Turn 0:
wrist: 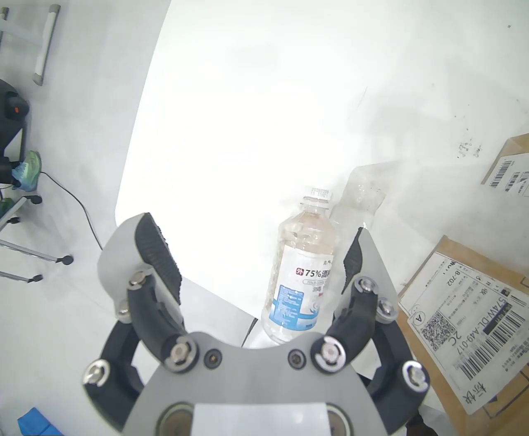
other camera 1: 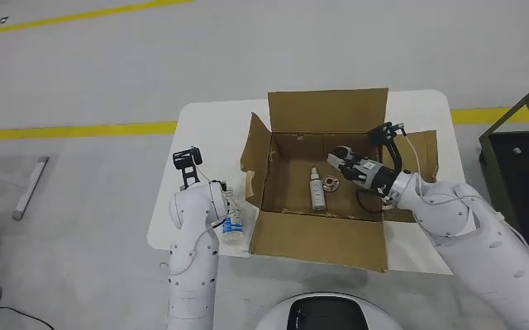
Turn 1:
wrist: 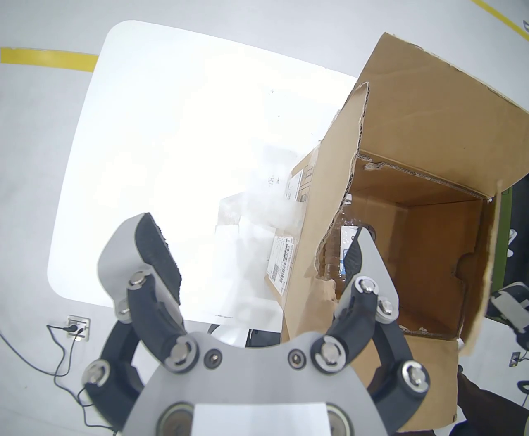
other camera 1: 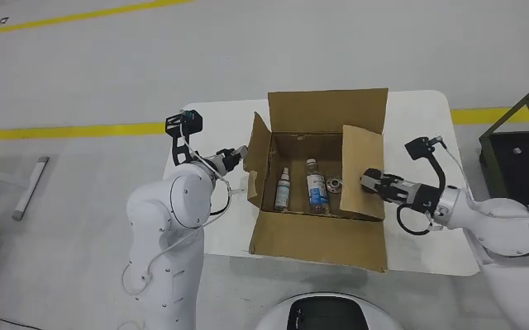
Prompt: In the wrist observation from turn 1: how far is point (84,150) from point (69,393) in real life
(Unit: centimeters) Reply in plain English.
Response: Roughly 130.6 centimeters.

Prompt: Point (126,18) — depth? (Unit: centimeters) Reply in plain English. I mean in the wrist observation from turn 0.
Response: Its depth is about 87.5 centimeters.

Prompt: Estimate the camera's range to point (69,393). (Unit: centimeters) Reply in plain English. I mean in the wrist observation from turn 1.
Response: Maybe 88.4 centimeters.

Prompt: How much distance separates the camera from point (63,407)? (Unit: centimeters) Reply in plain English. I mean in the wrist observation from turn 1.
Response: Roughly 87.6 centimeters from the viewpoint.

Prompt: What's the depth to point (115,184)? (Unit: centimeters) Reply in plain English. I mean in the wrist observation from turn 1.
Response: 37.7 centimeters or so.

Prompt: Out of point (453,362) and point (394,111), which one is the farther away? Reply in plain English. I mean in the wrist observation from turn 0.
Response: That's point (394,111).

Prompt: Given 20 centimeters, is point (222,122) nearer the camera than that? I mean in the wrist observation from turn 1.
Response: no

